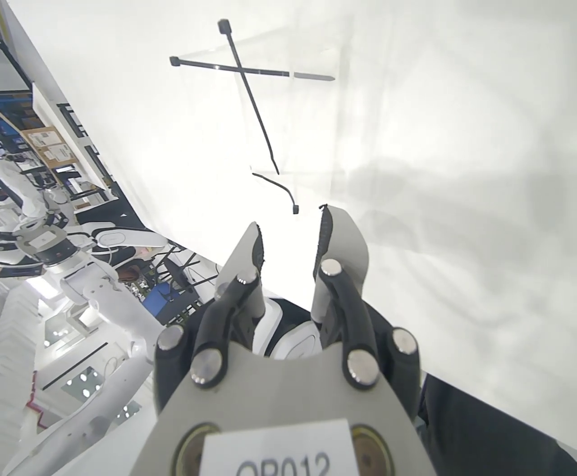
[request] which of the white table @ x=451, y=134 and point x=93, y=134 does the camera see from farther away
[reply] point x=93, y=134
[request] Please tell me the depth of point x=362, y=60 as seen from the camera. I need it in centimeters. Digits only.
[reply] 10.5
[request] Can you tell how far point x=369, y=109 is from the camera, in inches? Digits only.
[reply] 4.5
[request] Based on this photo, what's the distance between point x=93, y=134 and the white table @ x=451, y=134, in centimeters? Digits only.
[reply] 75.5
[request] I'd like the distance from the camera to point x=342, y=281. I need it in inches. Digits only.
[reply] 3.2
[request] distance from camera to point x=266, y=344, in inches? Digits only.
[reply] 20.0
